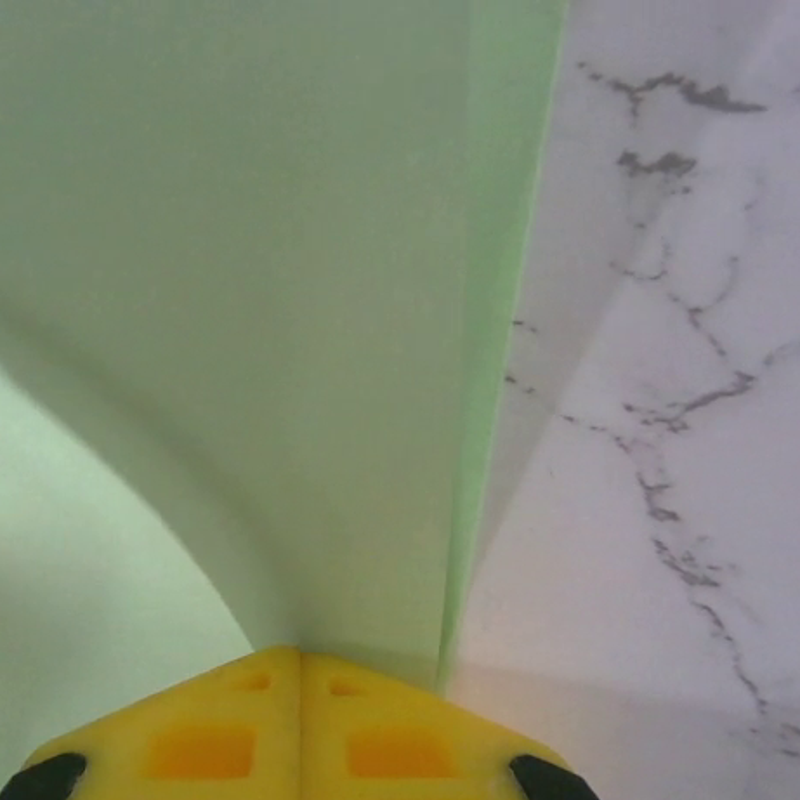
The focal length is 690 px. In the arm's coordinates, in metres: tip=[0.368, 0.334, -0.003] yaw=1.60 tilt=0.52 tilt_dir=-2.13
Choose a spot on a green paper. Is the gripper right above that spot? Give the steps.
Green paper: at (183, 255)
Going straight down, the gripper lands at: (304, 685)
Error right in the picture ≈ -0.016 m
Error up in the picture ≈ 0.058 m
Picture right, in the arm's axes = (cos(yaw), sin(yaw)) = (cos(1.60), sin(1.60)) = (-0.029, 1.000)
Picture up, in the arm's axes = (-sin(yaw), cos(yaw)) = (-1.000, -0.029)
Move = error right * picture right + error up * picture up = -0.016 * (-0.029, 1.000) + 0.058 * (-1.000, -0.029) = (-0.058, -0.018) m
Target = tip + move = (0.368, 0.334) + (-0.058, -0.018) = (0.310, 0.316) m
Length of the move = sqrt((-0.058)^2 + (-0.018)^2) = 0.061 m
Lined up (within 0.02 m)? 0.061 >= 0.02, so no
